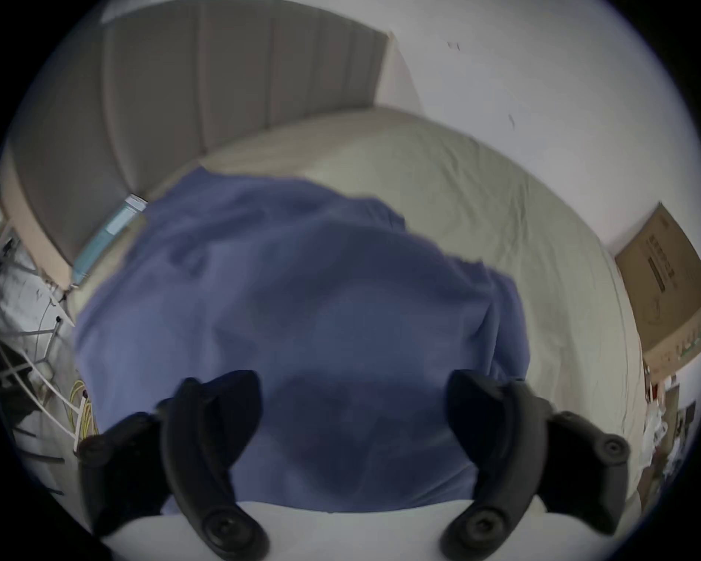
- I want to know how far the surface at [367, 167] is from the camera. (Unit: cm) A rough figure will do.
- Approx. 28cm
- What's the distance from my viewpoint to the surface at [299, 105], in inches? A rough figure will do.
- Approx. 16in
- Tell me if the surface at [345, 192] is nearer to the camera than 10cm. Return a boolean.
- False
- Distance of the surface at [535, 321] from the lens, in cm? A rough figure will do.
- Approx. 17cm
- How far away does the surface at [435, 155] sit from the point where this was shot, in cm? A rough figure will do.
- Approx. 36cm
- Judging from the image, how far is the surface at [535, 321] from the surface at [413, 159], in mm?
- Approx. 312mm
